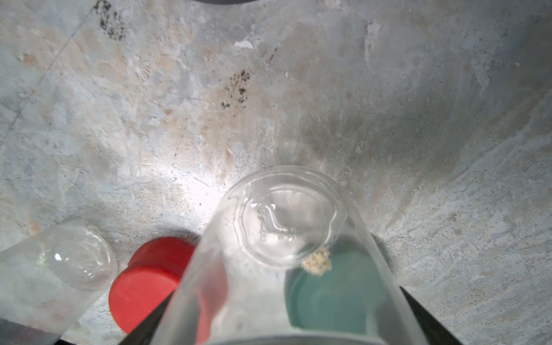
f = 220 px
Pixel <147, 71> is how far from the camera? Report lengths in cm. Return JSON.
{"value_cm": 14.7}
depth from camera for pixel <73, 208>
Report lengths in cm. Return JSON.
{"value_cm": 17.4}
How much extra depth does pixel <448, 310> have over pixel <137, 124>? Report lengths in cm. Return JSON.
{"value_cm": 2.8}
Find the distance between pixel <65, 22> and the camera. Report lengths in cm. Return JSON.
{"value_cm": 14.3}
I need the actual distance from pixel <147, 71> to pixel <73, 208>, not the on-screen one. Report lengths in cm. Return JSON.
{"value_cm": 11.7}
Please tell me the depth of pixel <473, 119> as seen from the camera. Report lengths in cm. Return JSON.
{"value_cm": 14.5}
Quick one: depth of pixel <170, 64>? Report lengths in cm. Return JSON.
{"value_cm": 14.6}
